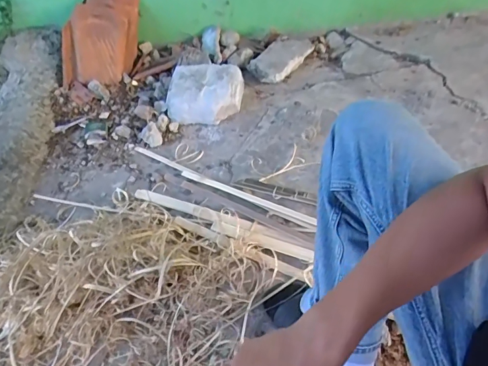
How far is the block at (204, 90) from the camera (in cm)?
131.2
